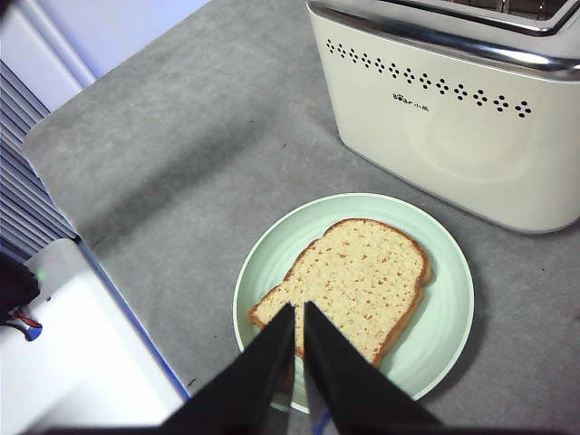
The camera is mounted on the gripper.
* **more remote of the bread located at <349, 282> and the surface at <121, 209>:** the surface at <121, 209>
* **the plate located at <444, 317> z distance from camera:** 329 millimetres
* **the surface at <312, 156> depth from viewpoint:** 475 millimetres
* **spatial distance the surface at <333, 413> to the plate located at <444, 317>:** 282 millimetres
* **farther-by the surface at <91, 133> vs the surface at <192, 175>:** 111 millimetres
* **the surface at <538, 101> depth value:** 237 millimetres
